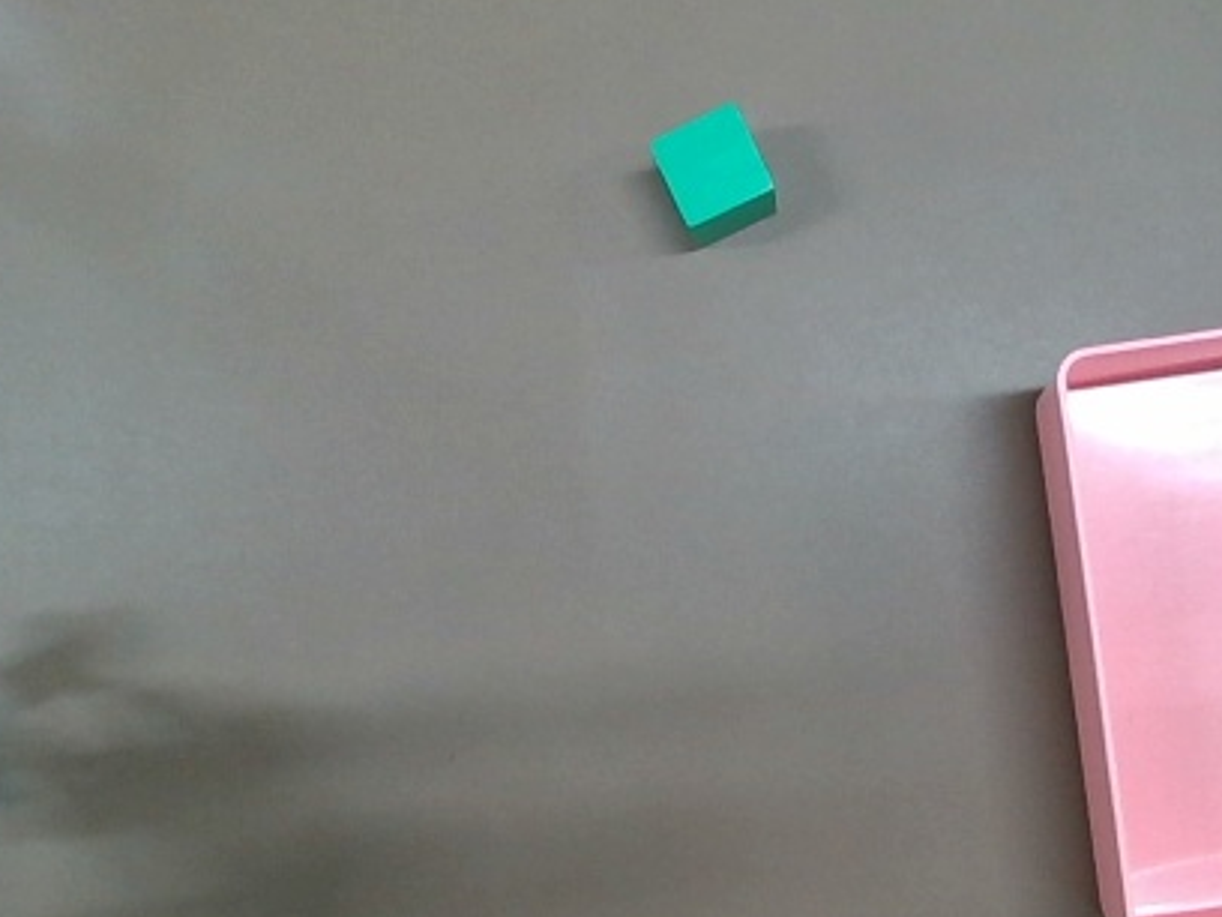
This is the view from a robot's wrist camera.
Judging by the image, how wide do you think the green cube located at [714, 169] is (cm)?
4.8 centimetres.

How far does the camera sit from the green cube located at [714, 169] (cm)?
58.2 centimetres.

